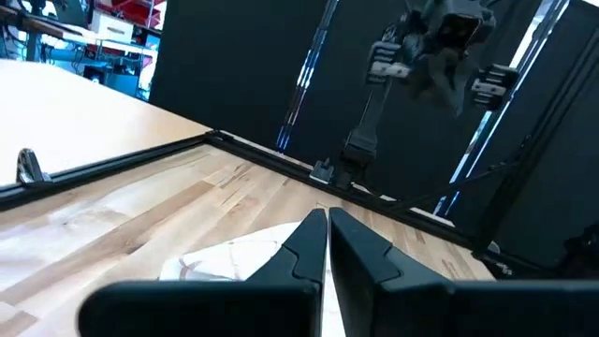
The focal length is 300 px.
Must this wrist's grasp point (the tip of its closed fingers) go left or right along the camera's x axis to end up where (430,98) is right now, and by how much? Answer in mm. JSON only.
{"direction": "right", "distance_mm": 142}

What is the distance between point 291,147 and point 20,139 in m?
0.917

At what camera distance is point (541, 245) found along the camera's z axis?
1.067 meters

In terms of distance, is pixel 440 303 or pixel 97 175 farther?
pixel 97 175

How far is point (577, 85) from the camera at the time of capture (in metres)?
0.633

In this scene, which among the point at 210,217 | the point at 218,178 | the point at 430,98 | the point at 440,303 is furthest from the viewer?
the point at 218,178

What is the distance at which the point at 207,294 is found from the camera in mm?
34

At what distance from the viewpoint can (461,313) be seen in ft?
0.119

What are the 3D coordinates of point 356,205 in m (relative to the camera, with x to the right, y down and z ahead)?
(0.138, 0.086, 0.774)

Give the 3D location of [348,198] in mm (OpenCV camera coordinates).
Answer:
(119, 69, 779)

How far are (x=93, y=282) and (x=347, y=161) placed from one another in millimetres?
589

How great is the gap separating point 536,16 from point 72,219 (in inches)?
53.50

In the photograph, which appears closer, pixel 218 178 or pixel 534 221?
pixel 218 178

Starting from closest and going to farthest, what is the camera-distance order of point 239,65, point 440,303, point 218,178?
point 440,303 → point 218,178 → point 239,65

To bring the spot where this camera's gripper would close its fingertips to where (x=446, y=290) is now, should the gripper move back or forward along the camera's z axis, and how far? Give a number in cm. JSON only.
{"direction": "back", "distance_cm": 7.2}

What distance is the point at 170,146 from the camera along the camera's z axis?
0.674 m

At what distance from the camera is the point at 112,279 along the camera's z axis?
0.298 meters

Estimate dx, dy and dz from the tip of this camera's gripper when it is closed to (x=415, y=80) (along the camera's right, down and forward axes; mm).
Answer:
(126, -130, 255)

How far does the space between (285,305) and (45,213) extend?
16.95 inches

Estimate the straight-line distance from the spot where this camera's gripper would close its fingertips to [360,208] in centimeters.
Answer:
67.3

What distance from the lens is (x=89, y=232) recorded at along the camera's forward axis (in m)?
0.345

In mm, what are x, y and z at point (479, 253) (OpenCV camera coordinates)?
(436, 200, 739)

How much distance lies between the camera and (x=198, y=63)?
1272 millimetres

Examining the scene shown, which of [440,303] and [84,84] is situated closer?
[440,303]

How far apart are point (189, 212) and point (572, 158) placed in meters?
1.219

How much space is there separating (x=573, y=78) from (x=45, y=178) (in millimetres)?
963

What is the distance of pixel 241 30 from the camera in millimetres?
1204
